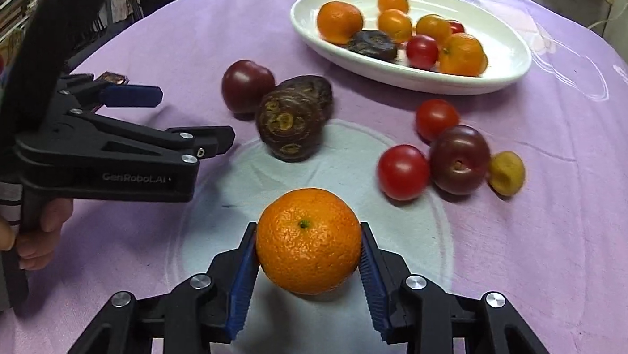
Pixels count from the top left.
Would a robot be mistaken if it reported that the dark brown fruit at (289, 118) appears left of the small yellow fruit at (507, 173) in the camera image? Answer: No.
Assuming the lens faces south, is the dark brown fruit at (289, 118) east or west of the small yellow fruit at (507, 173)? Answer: East.
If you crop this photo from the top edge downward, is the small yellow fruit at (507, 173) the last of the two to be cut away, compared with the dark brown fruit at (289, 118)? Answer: Yes.
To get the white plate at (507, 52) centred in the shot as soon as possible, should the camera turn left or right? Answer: Right.
